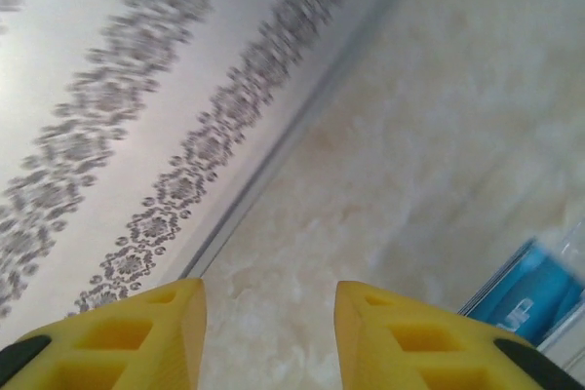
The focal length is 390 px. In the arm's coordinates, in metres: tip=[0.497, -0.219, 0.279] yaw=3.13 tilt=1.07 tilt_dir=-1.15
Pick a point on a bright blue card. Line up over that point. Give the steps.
Bright blue card: pixel (536, 296)
Where the gripper would land: (489, 335)
Error right in the picture ≈ 0.043 m
Error up in the picture ≈ 0.014 m
Picture right, in the arm's axes = (cos(yaw), sin(yaw)) = (cos(3.13), sin(3.13)) = (-1.000, 0.012)
Picture up, in the arm's axes = (-sin(yaw), cos(yaw)) = (-0.012, -1.000)
Move = error right × picture right + error up × picture up = 0.043 × (-1.000, 0.012) + 0.014 × (-0.012, -1.000) = (-0.043, -0.013) m
Target = tip + move = (0.497, -0.219) + (-0.043, -0.013) = (0.454, -0.232) m
Length of the move = √((-0.043)² + (-0.013)²) = 0.045 m
Already lined up (within 0.02 m)? 0.045 ≥ 0.02, so no
